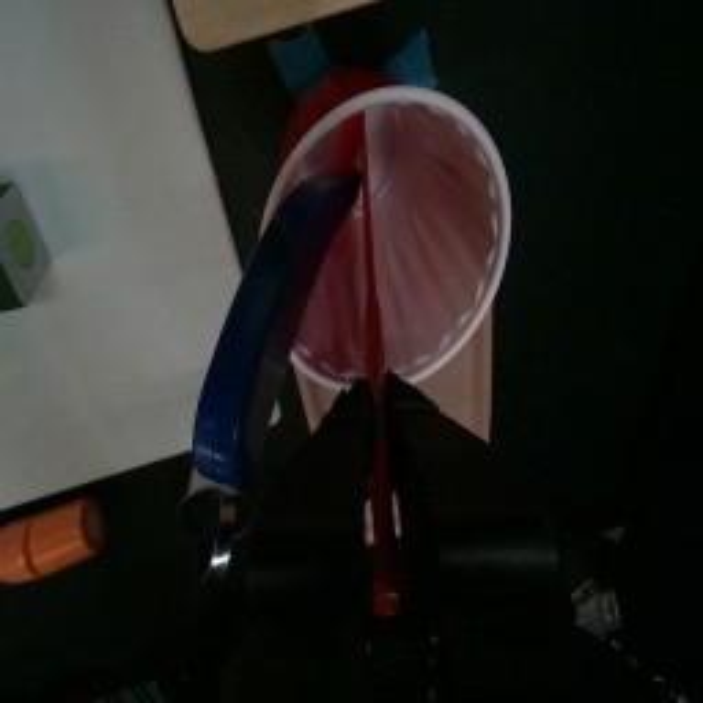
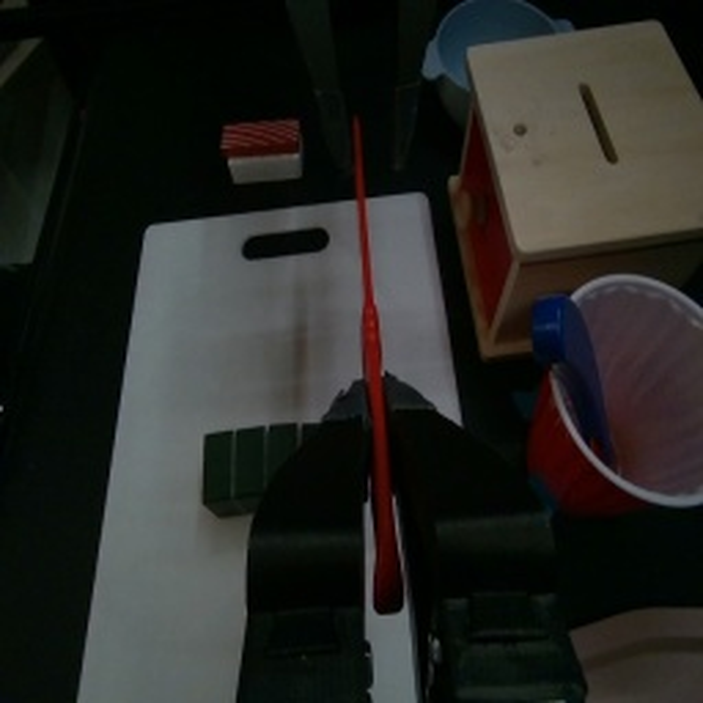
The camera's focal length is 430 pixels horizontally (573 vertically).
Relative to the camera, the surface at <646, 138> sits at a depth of 28.8 cm.
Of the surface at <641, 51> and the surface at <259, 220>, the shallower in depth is the surface at <641, 51>.
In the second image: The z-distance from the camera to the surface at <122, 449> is 33.6 cm.
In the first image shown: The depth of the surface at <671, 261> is 34.6 cm.
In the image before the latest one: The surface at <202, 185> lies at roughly 24.5 cm from the camera.
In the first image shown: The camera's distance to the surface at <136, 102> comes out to 21.9 cm.
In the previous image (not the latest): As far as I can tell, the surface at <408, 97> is 15.1 cm from the camera.
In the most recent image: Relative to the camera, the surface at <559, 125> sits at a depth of 29.5 cm.
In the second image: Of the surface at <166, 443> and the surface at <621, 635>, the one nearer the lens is the surface at <621, 635>.
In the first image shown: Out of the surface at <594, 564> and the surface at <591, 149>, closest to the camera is the surface at <591, 149>.
